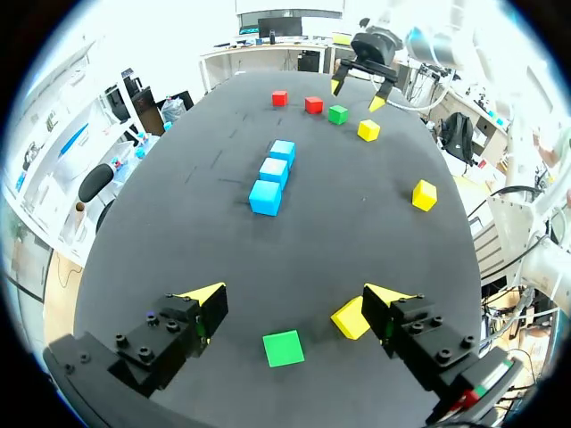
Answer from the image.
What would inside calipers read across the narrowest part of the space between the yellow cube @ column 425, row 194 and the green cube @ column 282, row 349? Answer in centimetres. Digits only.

23.5

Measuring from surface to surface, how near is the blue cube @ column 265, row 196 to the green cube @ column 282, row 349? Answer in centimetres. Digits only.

13.3

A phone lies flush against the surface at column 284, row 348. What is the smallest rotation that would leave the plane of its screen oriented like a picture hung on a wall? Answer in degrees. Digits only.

89

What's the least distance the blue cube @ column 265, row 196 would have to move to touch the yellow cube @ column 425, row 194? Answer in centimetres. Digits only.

19.4

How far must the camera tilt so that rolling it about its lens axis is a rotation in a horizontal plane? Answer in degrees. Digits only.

33

